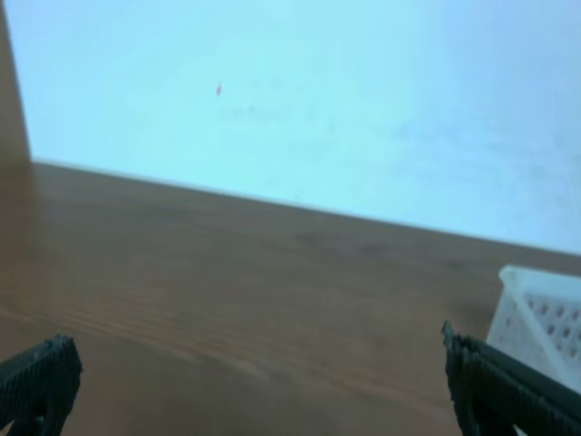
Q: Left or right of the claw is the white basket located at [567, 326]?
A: right
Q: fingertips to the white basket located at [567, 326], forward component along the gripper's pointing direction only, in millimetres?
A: 207 millimetres
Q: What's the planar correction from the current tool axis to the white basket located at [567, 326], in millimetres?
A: right by 282 millimetres and down by 173 millimetres
